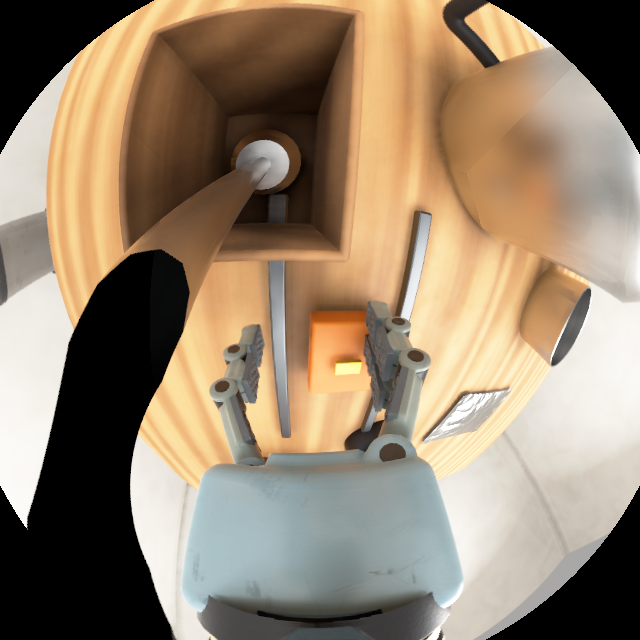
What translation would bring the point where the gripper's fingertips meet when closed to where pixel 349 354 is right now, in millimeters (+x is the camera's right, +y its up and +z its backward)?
(26, -14, -16)

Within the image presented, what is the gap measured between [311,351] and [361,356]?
39 mm

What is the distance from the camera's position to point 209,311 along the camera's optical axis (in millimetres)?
160

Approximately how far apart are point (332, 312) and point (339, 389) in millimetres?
69

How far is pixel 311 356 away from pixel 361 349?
38mm

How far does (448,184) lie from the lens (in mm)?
128

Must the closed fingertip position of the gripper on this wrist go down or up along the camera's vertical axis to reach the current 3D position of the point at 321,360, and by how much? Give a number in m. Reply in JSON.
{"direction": "down", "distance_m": 0.019}

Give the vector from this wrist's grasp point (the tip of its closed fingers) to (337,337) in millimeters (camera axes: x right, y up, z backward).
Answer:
(16, -1, -7)

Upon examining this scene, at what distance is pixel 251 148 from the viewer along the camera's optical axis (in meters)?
0.08

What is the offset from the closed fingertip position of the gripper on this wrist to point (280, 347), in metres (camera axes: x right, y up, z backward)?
(-0.028, -0.011, -0.027)

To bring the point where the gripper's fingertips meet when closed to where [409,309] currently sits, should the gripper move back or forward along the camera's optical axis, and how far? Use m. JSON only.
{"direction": "forward", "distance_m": 0.024}

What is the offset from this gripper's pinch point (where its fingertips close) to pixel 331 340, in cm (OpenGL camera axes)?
(1.2, -0.3, -0.7)

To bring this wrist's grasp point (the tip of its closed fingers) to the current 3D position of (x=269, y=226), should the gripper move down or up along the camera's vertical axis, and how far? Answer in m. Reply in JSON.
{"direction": "up", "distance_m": 0.062}

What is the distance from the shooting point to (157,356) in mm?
16

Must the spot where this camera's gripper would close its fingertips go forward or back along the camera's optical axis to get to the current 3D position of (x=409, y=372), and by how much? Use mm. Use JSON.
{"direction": "back", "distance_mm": 65}

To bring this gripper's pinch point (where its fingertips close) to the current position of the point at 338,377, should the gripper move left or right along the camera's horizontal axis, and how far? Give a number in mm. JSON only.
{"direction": "right", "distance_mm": 19}

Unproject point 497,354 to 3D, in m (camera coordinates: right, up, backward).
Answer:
(0.258, -0.050, -0.239)

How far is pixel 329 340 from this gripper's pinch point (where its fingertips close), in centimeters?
1.3

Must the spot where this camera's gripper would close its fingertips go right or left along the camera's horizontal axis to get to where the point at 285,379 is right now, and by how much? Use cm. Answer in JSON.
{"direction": "left", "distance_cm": 2.8}

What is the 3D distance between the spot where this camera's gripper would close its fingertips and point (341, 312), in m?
0.03
